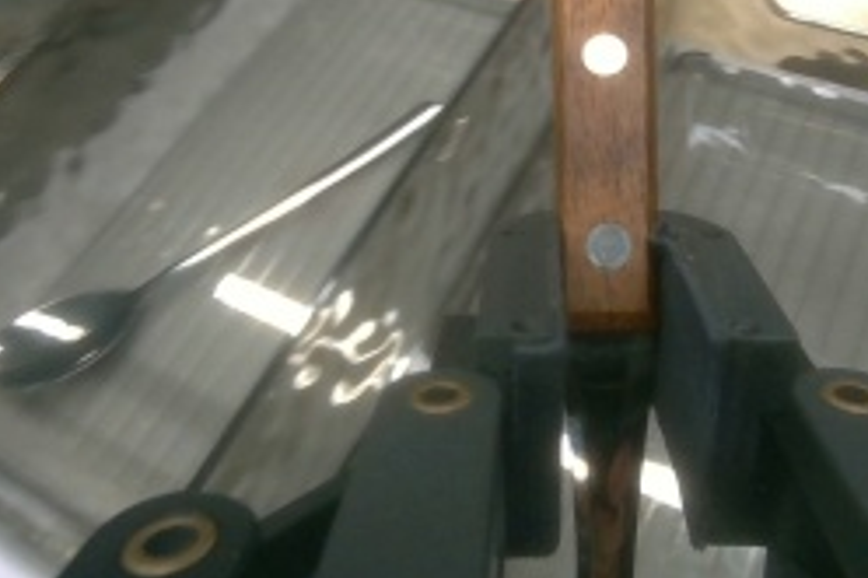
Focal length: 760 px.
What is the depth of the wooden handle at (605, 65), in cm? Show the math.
Physical size ~ 1.2 cm
Edges: (554, 67), (652, 65)
Size in pixels = sqrt((652 - 554)**2 + (67 - 65)**2) = 98 px
Distance from the camera = focal length * physical size / size in pixels = 760 * 1.2 / 98 = 9.3 cm
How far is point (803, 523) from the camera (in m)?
0.066
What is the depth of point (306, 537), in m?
0.065
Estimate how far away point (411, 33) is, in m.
0.345
